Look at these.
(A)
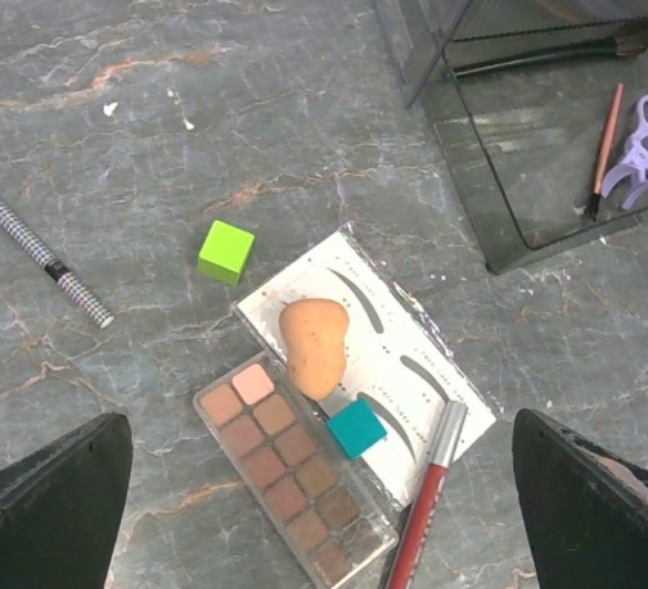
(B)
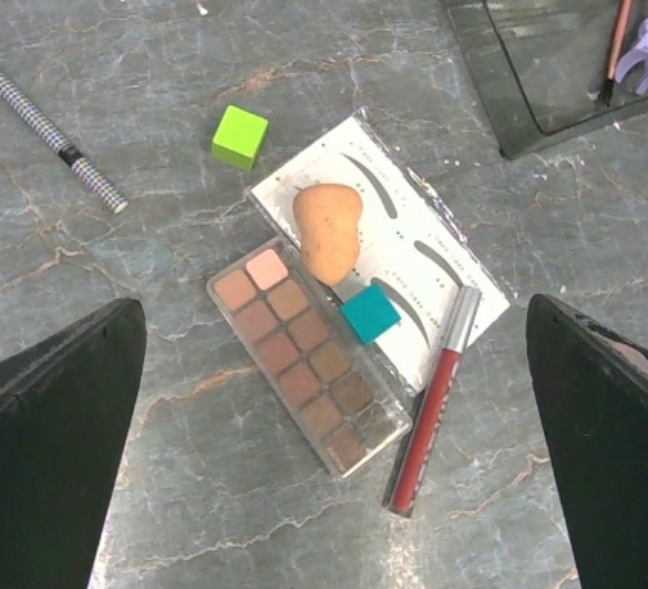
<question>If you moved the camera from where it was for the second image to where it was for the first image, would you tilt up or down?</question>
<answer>Up</answer>
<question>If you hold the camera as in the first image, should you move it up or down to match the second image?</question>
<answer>Down</answer>
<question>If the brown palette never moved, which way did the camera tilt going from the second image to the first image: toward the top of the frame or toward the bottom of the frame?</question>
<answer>Toward the top of the frame</answer>
